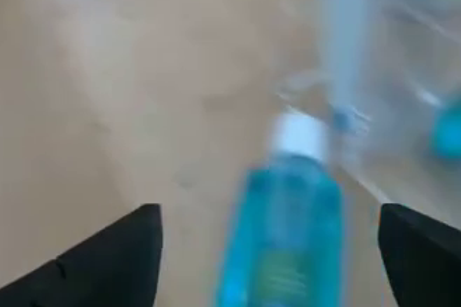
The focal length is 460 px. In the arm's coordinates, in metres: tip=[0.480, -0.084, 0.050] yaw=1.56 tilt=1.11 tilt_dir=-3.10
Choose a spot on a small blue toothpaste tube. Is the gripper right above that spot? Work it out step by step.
Small blue toothpaste tube: pixel (275, 267)
Going straight down, the gripper lands at: (272, 284)
Offset right in the picture ≈ 0.001 m
Offset up in the picture ≈ 0.005 m
Picture right, in the arm's axes = (cos(yaw), sin(yaw)) = (cos(1.56), sin(1.56)) = (0.011, 1.000)
Picture up, in the arm's axes = (-sin(yaw), cos(yaw)) = (-1.000, 0.011)
Move = offset right · picture right + offset up · picture up = 0.001 · (0.011, 1.000) + 0.005 · (-1.000, 0.011) = (-0.005, 0.001) m
Target = tip + move = (0.480, -0.084) + (-0.005, 0.001) = (0.475, -0.083) m
Length of the move = √((-0.005)² + 0.001²) = 0.005 m
Lined up (within 0.02 m)? 0.005 < 0.02, so yes
